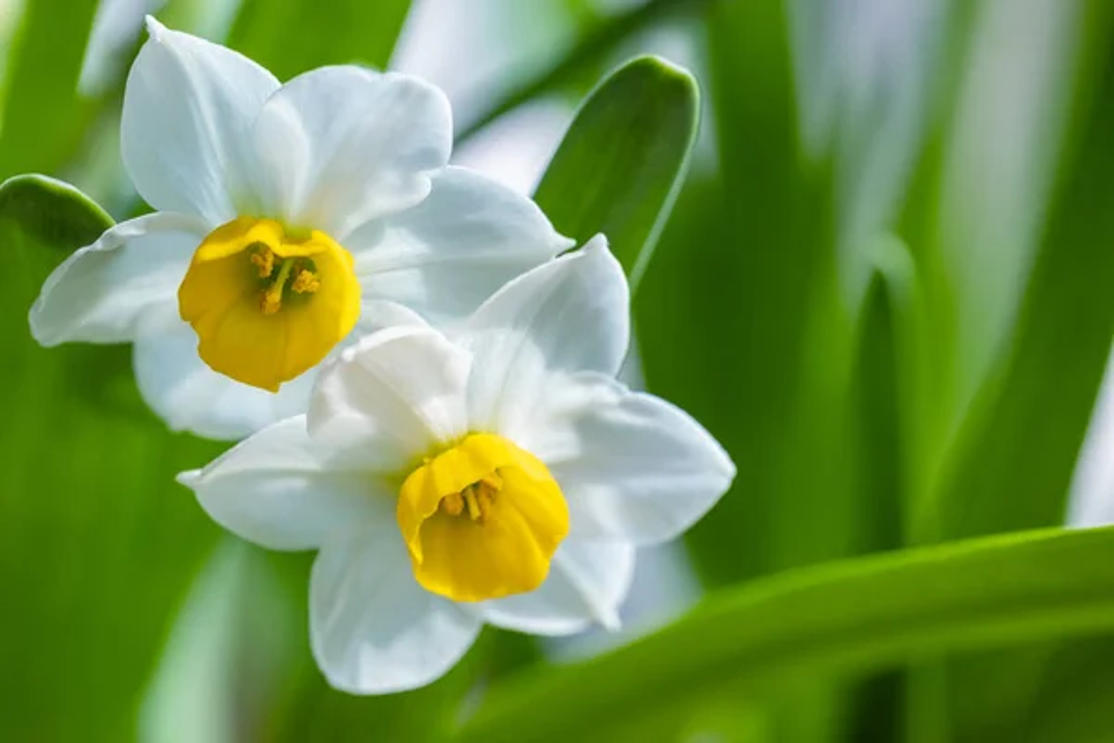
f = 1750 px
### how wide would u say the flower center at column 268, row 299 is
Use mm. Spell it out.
twelve millimetres

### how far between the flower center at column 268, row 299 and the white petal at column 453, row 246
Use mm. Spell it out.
thirteen millimetres

